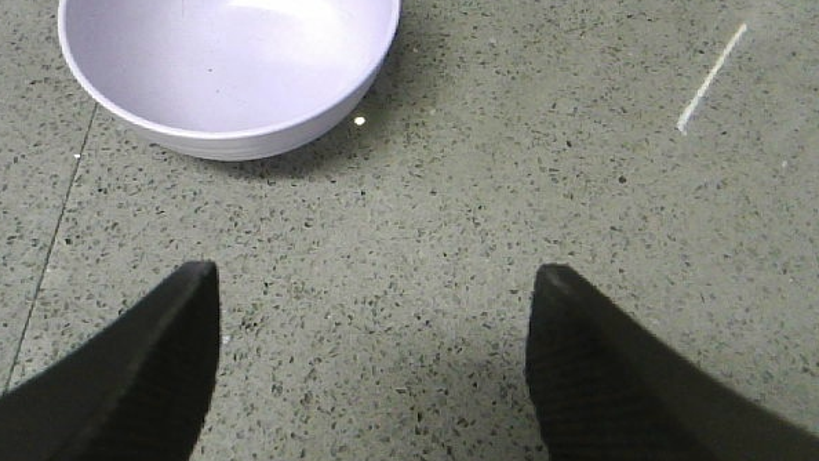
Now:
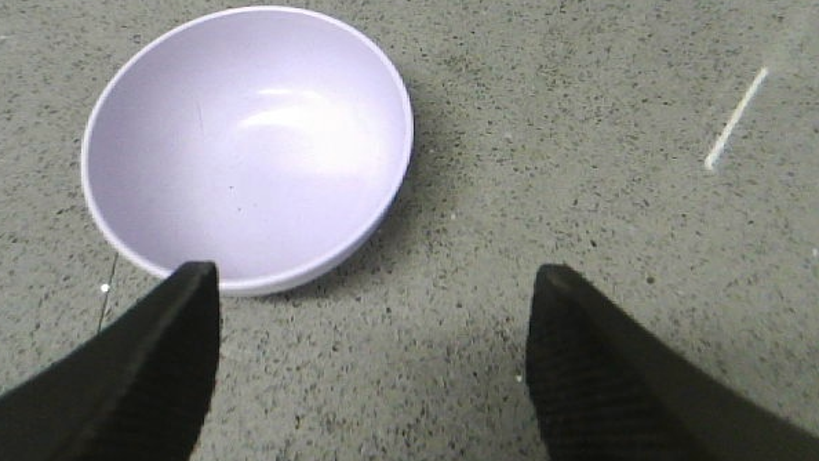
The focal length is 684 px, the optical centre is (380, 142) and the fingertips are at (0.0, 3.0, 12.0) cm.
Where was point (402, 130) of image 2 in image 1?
[389, 22]
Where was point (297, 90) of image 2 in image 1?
out of view
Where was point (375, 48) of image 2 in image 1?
out of view
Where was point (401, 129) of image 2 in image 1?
[388, 21]
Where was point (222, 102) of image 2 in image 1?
out of view
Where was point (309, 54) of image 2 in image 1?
out of view
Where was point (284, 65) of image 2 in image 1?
out of view
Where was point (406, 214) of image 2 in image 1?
[385, 107]
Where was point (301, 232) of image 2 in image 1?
[278, 115]
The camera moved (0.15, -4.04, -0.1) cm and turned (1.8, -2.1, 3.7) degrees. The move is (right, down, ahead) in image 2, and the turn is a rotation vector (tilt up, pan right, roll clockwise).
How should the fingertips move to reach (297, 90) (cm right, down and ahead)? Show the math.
Same point in image 1: out of view, so can't triangulate
Estimated depth ≈ 32.9 cm
Right of the camera = (x - centre x) · depth / focal length = (297 - 380) · 32.9 / 684 = -4.0 cm
Down from the camera = (y - centre y) · depth / focal length = (90 - 142) · 32.9 / 684 = -2.5 cm
From the fingertips = (right, down, depth) - fingertips = (-4.0, -2.5, 32.9) - (0.0, 3.0, 12.0) = (-4.0, -5.5, 20.9) cm
Is that point where the fingertips would close? no
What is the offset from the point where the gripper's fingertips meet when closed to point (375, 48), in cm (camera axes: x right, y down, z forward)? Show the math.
Same point in image 1: out of view, so can't triangulate
Estimated depth ≈ 29.4 cm
Right of the camera = (x - centre x) · depth / focal length = (375 - 380) · 29.4 / 684 = -0.2 cm
Down from the camera = (y - centre y) · depth / focal length = (48 - 142) · 29.4 / 684 = -4.0 cm
From the fingertips = (right, down, depth) - fingertips = (-0.2, -4.0, 29.4) - (0.0, 3.0, 12.0) = (-0.2, -7.0, 17.4) cm
Is that point where the fingertips would close? no
